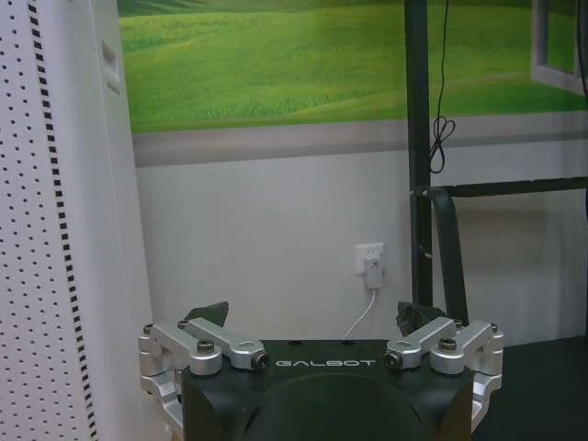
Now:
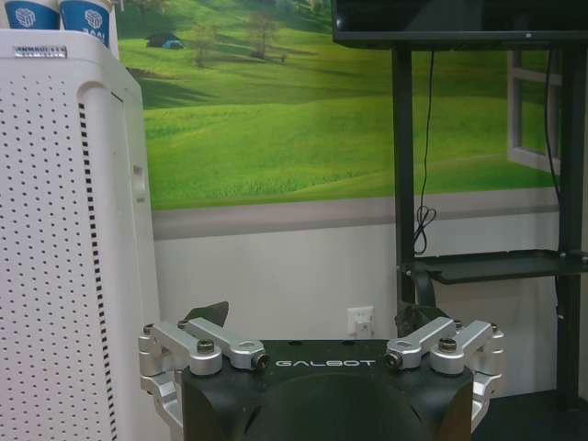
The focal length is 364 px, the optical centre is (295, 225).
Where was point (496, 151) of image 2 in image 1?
[519, 69]
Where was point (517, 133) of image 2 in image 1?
[543, 49]
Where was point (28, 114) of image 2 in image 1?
out of view
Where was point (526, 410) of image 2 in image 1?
[554, 354]
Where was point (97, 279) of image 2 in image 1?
[53, 153]
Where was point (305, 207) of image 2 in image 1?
[307, 130]
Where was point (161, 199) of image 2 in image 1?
[144, 120]
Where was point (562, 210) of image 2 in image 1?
out of view
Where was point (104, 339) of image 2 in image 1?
[63, 227]
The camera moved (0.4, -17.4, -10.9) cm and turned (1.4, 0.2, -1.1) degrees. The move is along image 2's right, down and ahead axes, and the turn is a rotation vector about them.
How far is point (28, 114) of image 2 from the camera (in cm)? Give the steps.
In image 1: out of view, so can't triangulate
Depth ≈ 52.0 cm
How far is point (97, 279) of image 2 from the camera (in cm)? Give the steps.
In image 1: (53, 153)
Lens distortion: small
With the camera's turn undone = (53, 153) rotated by (-1.4, -0.2, 1.1) degrees = (54, 157)
Disparity in y = 157 − 279 = -122 px
Pixels from centre = 157 − 225 = -68 px
Depth = (focal length × move down − pixels from centre × move ahead) ÷ disparity = (364 × (-17.4) − (-68) × (-10.9)) ÷ (-122) = (-6333.6 − 741.2) ÷ (-122) = -7074.8 ÷ (-122) = 58.0 cm
